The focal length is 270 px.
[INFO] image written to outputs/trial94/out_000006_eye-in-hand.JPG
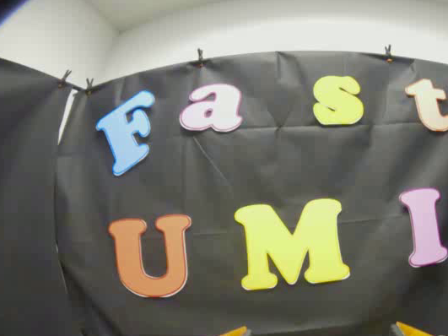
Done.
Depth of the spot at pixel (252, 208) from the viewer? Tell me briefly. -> Depth: 0.873 m.
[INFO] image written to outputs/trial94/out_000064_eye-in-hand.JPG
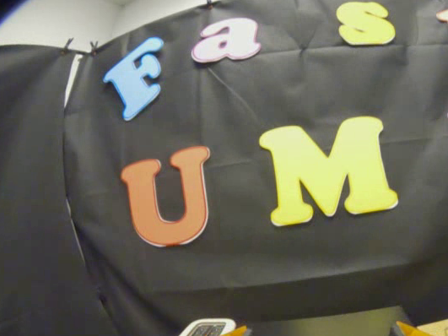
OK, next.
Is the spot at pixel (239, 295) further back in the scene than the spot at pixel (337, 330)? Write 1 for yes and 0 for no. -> 1
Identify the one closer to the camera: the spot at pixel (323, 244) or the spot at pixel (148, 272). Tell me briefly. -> The spot at pixel (323, 244), it seems.
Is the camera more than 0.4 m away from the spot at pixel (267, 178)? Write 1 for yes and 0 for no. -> 1
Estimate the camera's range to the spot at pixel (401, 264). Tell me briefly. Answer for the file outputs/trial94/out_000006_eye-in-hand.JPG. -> 0.687 m, roughly.
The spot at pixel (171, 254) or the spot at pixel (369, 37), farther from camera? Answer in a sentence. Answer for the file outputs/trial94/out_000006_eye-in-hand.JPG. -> That would be the spot at pixel (369, 37).
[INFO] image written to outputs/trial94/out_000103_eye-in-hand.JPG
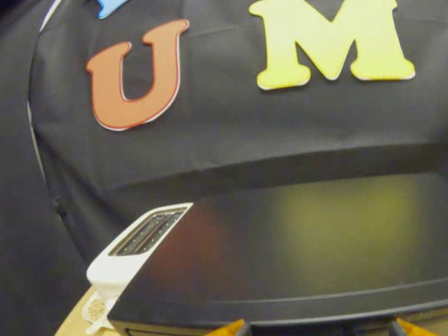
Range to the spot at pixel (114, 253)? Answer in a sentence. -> I'd estimate 0.318 m.
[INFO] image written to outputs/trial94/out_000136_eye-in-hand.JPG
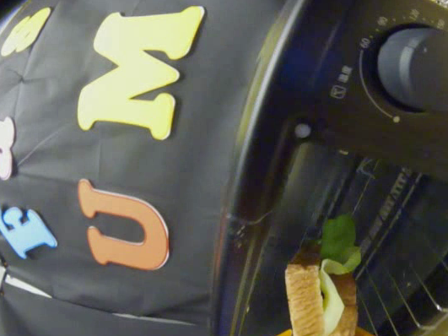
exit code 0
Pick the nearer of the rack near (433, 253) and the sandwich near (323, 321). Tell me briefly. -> The sandwich, I think.
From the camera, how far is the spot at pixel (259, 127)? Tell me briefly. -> Looks like 0.088 m.
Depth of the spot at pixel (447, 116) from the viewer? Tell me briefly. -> Around 0.076 m.
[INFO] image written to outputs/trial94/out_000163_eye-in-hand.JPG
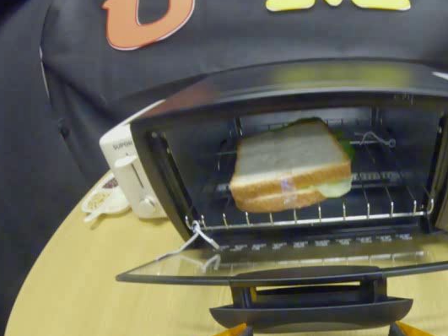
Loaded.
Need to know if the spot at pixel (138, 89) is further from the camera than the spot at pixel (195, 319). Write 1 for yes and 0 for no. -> 1
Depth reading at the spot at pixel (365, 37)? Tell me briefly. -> Approximately 0.524 m.
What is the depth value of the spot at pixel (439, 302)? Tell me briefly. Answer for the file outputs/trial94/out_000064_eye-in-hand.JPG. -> Roughly 0.492 m.
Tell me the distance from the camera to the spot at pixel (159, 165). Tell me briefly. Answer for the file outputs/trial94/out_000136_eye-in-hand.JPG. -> Depth: 0.643 m.
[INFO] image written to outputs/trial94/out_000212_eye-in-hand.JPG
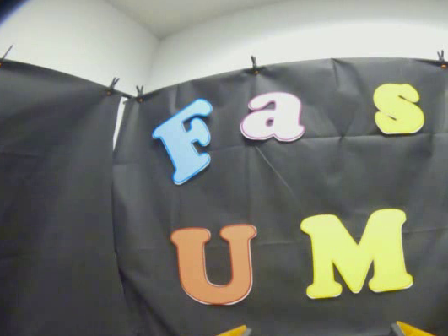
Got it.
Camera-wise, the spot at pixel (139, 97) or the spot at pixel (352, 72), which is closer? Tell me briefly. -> Closer: the spot at pixel (352, 72)
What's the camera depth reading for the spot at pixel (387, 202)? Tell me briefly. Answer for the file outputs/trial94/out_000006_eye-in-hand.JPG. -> Roughly 0.793 m from the viewpoint.
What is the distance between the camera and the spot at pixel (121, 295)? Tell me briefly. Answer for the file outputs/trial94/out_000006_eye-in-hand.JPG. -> Close to 0.809 m.
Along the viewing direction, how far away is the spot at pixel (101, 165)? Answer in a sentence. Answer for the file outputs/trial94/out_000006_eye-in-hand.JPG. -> It's roughly 1.011 m from the lens.
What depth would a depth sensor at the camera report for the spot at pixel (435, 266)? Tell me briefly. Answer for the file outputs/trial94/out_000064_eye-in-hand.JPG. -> Estimated at 0.522 m.
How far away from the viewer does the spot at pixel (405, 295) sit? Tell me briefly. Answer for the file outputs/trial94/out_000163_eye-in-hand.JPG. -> Approximately 0.178 m.
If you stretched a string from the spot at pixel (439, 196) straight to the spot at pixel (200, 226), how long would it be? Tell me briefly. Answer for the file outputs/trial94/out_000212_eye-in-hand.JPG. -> Looks like 0.851 m.
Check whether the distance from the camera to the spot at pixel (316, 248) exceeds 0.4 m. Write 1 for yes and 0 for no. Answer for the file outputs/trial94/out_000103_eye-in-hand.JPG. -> 0
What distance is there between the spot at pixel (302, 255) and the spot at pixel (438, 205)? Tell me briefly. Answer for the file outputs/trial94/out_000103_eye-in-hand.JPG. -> About 0.143 m, straight-line.
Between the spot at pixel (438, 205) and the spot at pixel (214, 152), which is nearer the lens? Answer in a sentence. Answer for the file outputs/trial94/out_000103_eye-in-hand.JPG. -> It looks like the spot at pixel (438, 205) is nearer.
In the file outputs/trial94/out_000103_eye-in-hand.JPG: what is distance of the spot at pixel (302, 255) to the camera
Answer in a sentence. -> I'd say 0.172 m.
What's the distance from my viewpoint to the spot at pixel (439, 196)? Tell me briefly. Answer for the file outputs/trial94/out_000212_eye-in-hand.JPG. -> Close to 0.699 m.
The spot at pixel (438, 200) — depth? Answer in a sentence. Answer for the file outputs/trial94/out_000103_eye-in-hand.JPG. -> The spot at pixel (438, 200) sits about 0.195 m away.
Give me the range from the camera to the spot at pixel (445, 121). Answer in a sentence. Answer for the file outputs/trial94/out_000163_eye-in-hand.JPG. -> It's 0.157 m away.
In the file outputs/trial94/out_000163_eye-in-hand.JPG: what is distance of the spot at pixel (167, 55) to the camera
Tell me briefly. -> Maybe 0.649 m.
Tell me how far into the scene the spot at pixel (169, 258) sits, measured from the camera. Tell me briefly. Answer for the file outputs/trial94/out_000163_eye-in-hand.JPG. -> About 0.318 m from the camera.
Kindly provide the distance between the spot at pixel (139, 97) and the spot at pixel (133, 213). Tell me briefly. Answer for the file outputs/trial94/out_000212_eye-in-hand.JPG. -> 0.643 m
